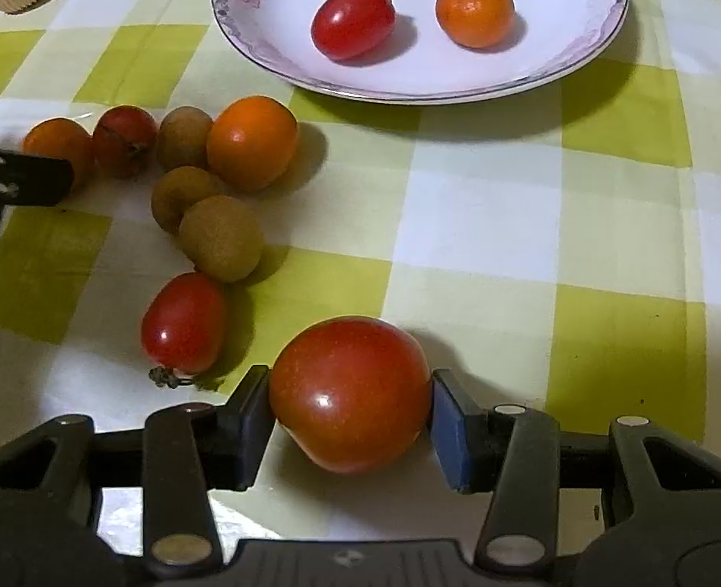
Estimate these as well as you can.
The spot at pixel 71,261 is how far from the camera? Approx. 20.1cm.
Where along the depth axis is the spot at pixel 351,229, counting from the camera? Approx. 19.7cm.
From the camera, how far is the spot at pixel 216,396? Approx. 17.6cm.
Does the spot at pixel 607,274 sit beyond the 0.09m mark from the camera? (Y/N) Y.
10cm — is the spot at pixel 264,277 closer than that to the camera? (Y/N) N.
